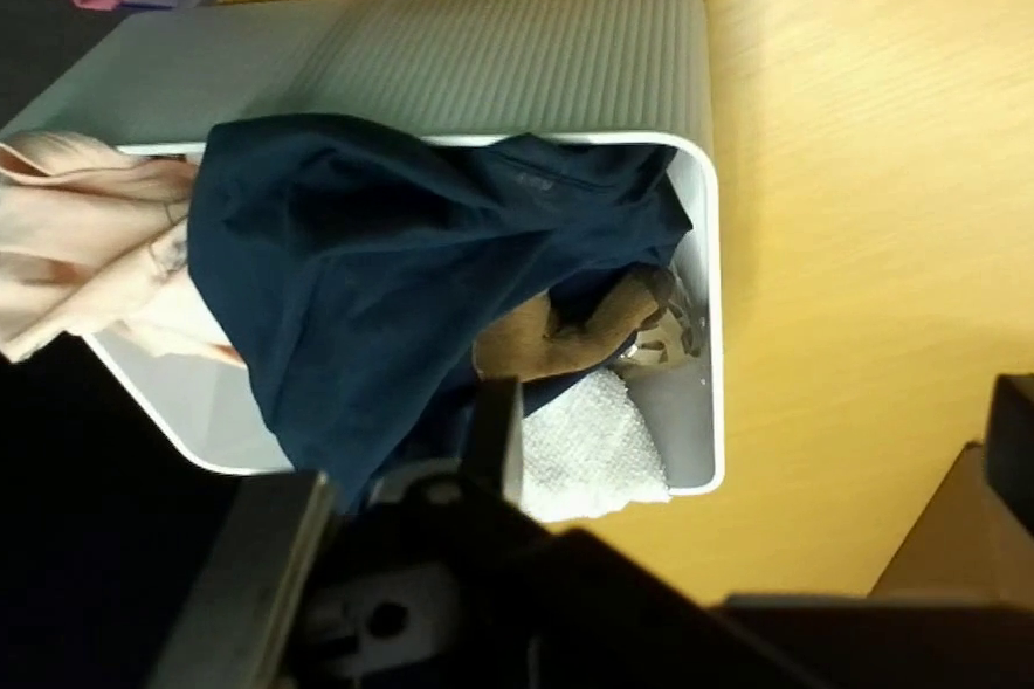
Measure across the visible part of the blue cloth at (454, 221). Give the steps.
True span ≈ 19.4 cm
Opposite edges: (232, 345), (589, 146)
Span in pixels = √((589 − 232)² + (345 − 146)²) = 409 px
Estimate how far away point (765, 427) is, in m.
0.765
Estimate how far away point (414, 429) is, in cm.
39.2
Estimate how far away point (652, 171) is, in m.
0.388
